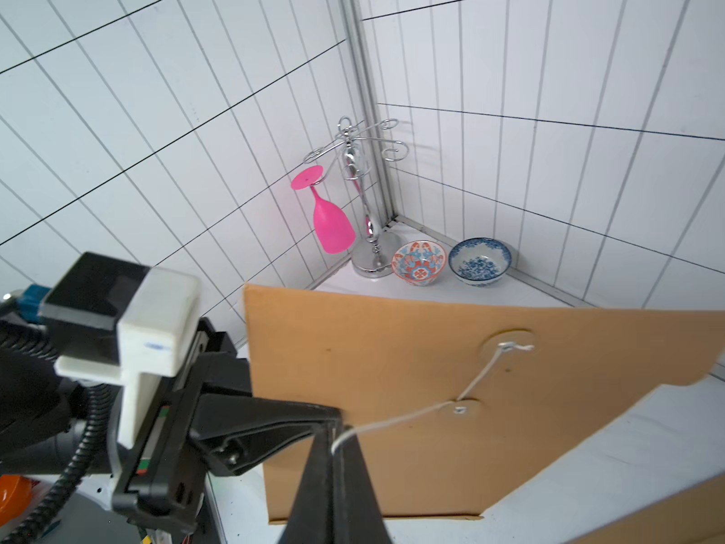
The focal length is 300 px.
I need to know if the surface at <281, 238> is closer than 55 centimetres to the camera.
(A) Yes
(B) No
(B)
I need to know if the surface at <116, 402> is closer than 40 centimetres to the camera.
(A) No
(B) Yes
(B)
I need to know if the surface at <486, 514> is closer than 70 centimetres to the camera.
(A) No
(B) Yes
(B)
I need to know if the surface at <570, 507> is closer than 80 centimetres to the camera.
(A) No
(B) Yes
(B)
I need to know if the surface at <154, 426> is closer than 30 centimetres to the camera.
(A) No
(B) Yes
(B)
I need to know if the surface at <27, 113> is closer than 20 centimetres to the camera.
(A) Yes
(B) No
(B)
